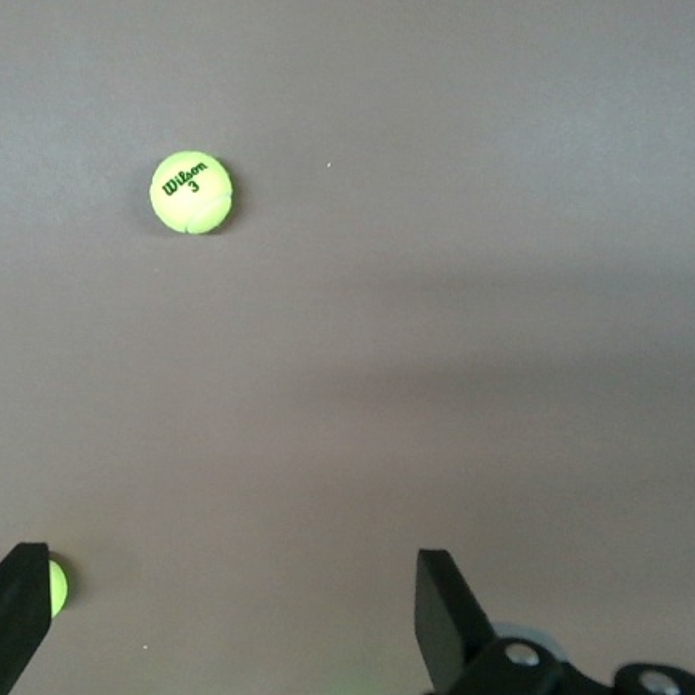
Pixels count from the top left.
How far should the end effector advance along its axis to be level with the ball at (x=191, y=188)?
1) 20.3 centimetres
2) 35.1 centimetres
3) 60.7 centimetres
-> 2
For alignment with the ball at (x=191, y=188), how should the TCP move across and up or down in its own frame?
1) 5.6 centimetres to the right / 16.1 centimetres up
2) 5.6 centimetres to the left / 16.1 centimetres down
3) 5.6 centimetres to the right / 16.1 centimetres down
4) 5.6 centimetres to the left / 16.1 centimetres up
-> 4
